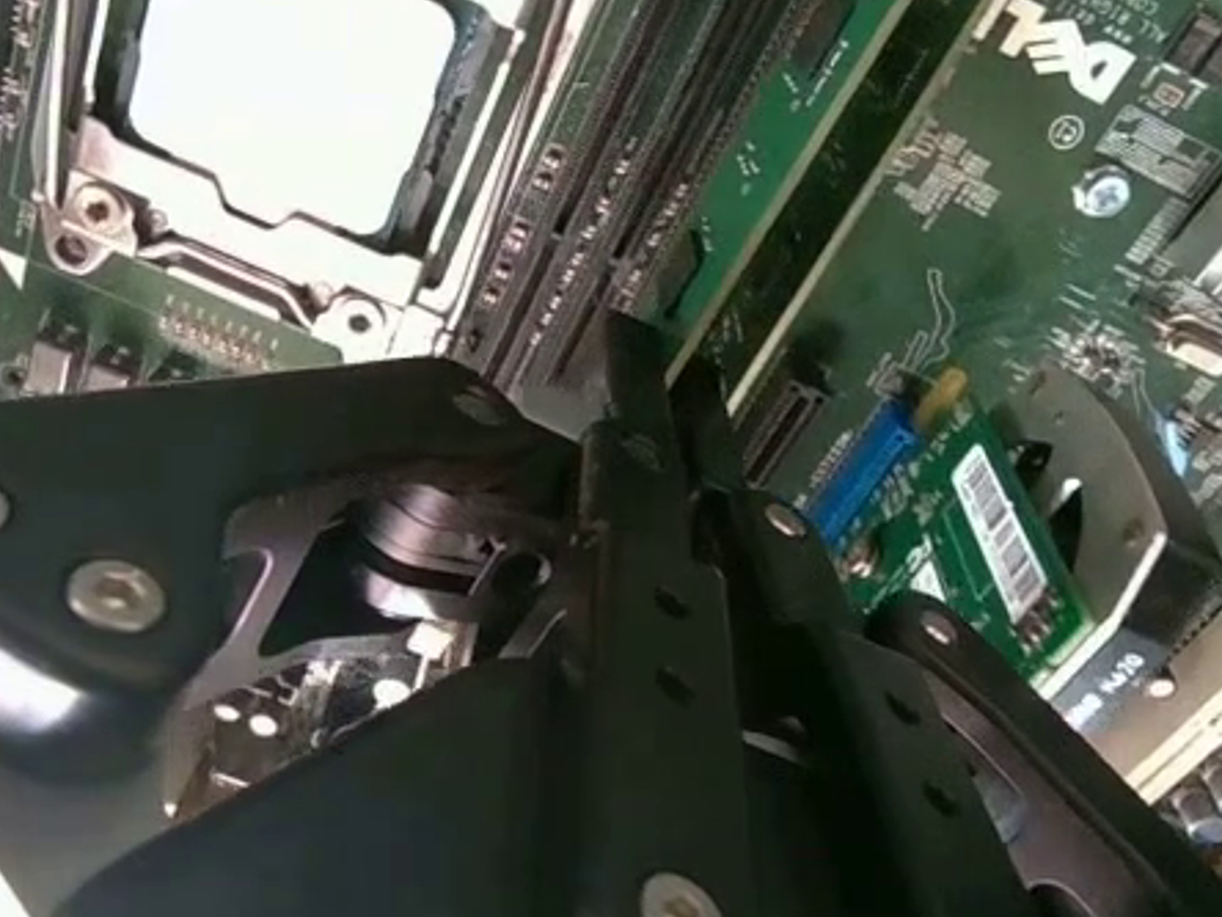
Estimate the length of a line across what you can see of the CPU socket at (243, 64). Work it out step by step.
True size ≈ 7.9 cm
Edge pixels: (55, 53), (561, 85)
Size in pixels = √((561 - 55)² + (85 - 53)²) = 507 px
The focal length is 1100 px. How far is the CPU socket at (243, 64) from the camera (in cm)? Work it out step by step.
Depth = focal length × true size / size in pixels = 1100 × 7.9 / 507 = 17.1 cm
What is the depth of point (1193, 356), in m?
0.179
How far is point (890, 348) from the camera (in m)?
0.187
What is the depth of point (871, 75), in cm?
15.1
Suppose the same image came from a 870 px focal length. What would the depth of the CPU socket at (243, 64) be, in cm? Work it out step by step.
Depth = focal length × true size / size in pixels = 870 × 7.9 / 507 = 13.6 cm
